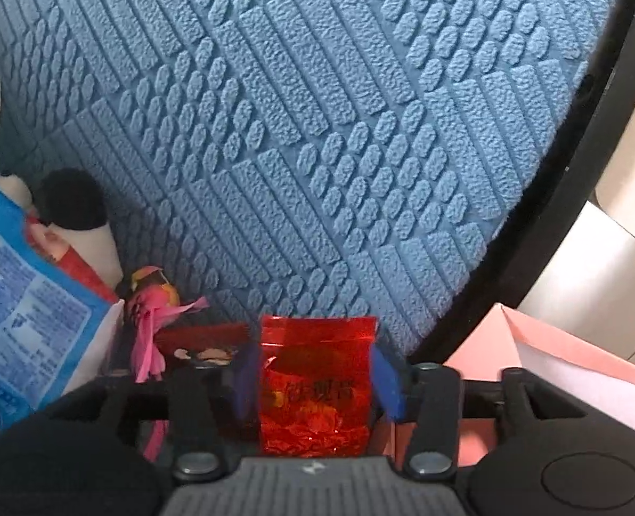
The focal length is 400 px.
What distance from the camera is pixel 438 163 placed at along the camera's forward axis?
0.154 meters

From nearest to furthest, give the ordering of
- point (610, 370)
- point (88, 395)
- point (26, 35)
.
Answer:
point (88, 395), point (26, 35), point (610, 370)

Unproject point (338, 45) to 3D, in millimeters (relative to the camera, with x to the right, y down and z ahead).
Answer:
(8, -84, 139)

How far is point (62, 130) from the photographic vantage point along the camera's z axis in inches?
6.69

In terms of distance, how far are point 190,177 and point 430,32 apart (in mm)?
123

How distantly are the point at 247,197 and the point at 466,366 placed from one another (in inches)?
5.02

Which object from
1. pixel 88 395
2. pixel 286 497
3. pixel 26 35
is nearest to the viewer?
pixel 286 497

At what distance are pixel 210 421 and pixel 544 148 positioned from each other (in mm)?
157

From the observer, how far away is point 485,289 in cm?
17.6

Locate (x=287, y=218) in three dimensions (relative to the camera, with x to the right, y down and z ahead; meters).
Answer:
(-0.013, -0.018, 0.180)

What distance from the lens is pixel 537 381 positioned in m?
0.080

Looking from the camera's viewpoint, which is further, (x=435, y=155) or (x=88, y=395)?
(x=435, y=155)

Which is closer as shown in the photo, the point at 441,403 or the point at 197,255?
the point at 441,403

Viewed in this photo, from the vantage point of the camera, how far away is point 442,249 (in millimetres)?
169

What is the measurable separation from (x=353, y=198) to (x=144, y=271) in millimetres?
122

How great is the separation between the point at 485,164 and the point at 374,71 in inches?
2.32

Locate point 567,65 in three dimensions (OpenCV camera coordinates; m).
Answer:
(0.102, -0.078, 0.124)

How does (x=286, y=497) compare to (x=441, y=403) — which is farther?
(x=441, y=403)

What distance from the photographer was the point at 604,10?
107mm

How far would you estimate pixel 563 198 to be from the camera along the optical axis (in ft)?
0.498

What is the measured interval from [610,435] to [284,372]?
0.137 metres

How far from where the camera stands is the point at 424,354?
198 millimetres

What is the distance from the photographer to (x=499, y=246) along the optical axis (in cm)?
16.7
